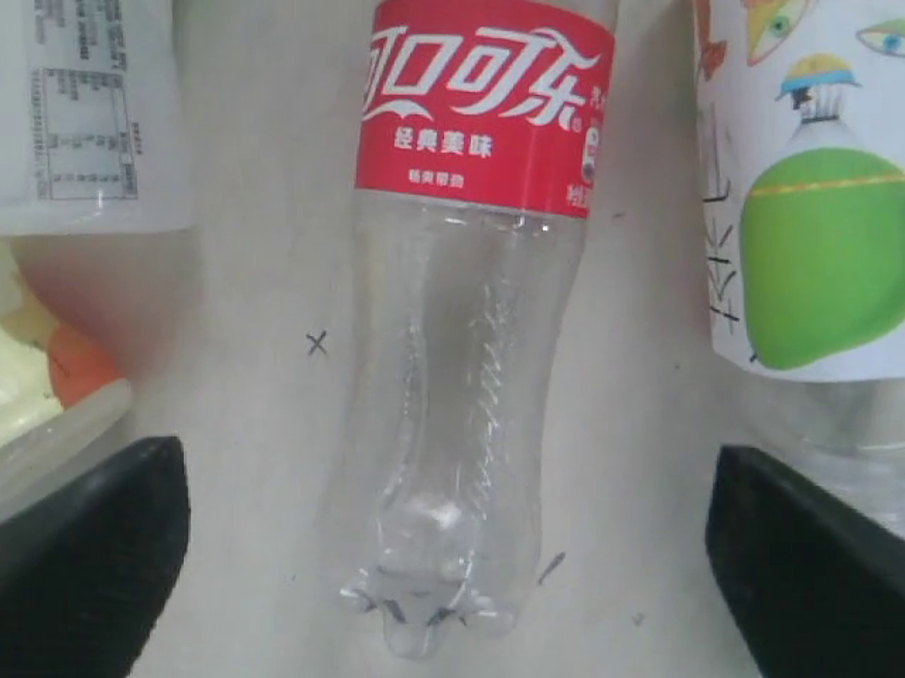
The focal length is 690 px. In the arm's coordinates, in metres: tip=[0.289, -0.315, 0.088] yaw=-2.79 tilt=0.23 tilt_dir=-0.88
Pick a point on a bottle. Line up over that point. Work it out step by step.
Bottle: at (485, 92)
Where the gripper would land: (479, 359)
Gap right in the image ~ 0.002 m
Gap up in the image ~ 0.074 m
Image right, in the arm's axes = (cos(yaw), sin(yaw)) = (cos(-2.79), sin(-2.79)) = (-0.939, -0.344)
Image up, in the arm's axes = (-sin(yaw), cos(yaw)) = (0.344, -0.939)
Move = gap right * image right + gap up * image up = 0.002 * (-0.939, -0.344) + 0.074 * (0.344, -0.939) = (0.024, -0.070) m
New position = tip + move = (0.289, -0.315) + (0.024, -0.070) = (0.313, -0.385) m
Distance to move = sqrt(0.024**2 + (-0.070)**2) = 0.074 m
Lined up already (within 0.02 m)? 0.074 >= 0.02, so no
